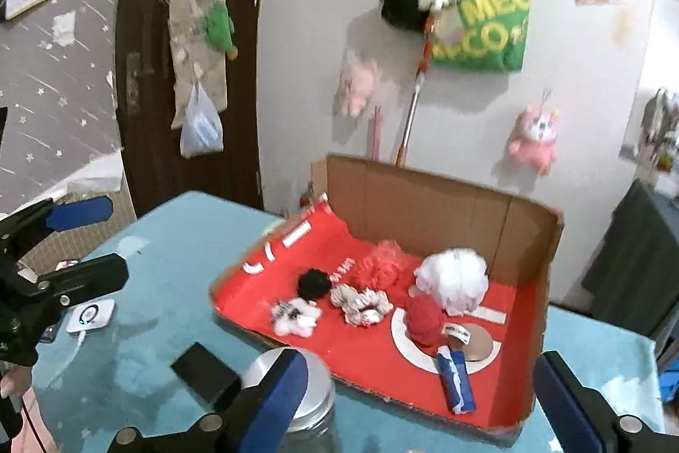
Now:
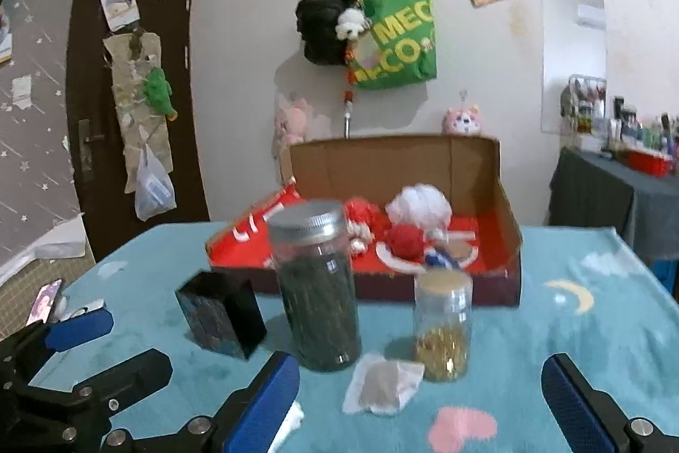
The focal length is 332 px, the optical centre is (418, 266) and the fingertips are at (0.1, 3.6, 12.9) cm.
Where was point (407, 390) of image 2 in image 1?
out of view
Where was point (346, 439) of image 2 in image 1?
out of view
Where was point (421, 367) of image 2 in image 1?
out of view
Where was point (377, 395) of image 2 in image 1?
out of view
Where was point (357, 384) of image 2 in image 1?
out of view
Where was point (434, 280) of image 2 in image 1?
out of view
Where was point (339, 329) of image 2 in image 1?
[319, 449]
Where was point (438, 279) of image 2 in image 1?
out of view
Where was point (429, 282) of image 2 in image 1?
out of view
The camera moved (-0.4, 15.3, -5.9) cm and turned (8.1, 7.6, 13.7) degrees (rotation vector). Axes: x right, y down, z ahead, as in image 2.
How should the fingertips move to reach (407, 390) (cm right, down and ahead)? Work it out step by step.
In image 1: out of view, so can't triangulate
Estimated depth ≈ 22.0 cm
Right of the camera ≈ -0.7 cm
Down from the camera ≈ 8.7 cm
From the fingertips = (right, down, depth) - fingertips = (-0.7, 8.7, 22.0) - (0.1, 3.6, 12.9) = (-0.8, 5.1, 9.1) cm
Is that point where the fingertips would close? no
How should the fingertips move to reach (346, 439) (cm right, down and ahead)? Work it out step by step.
In image 1: out of view, so can't triangulate
Estimated depth ≈ 19.5 cm
Right of the camera ≈ -4.8 cm
Down from the camera ≈ 11.5 cm
From the fingertips = (right, down, depth) - fingertips = (-4.8, 11.5, 19.5) - (0.1, 3.6, 12.9) = (-4.9, 7.9, 6.6) cm
Is that point where the fingertips would close? no
